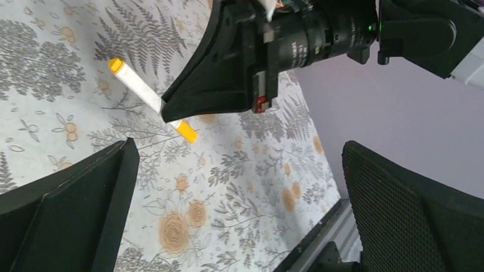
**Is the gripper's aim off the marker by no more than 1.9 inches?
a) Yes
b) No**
b)

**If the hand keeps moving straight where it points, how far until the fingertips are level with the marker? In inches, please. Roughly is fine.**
4 inches

